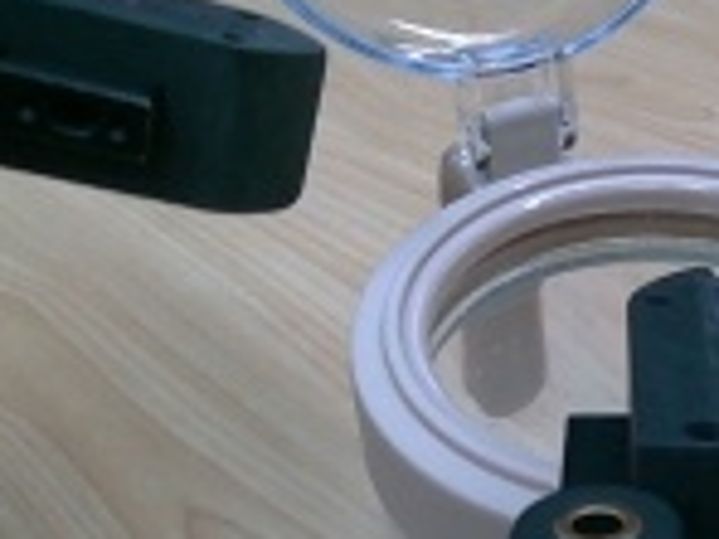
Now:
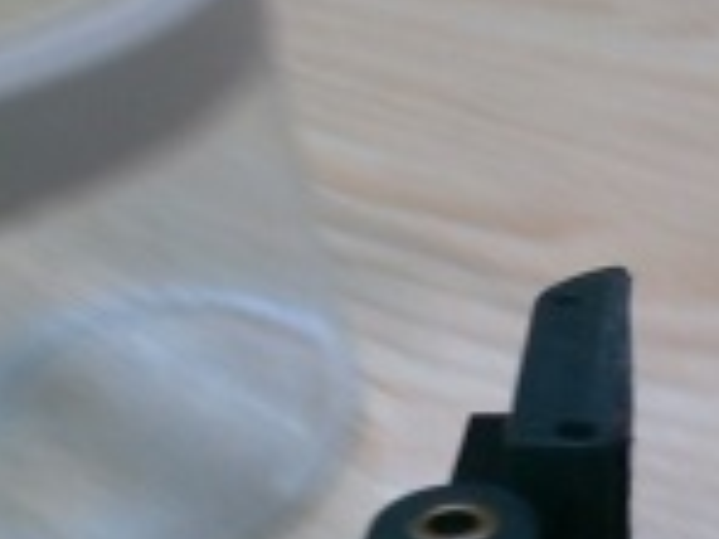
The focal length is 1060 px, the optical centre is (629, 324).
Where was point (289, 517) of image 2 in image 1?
out of view
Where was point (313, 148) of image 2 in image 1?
out of view
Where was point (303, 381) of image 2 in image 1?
out of view
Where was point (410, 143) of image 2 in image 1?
out of view
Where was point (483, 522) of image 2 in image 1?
on the gripper
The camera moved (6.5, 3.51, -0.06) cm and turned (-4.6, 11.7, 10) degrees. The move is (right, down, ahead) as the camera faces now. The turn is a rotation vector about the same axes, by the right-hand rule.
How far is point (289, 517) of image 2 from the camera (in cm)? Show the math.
Match in image 1: out of view, so can't triangulate
Depth ≈ 17.9 cm
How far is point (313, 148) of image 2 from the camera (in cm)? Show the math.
Match in image 1: out of view, so can't triangulate
Depth ≈ 26.4 cm
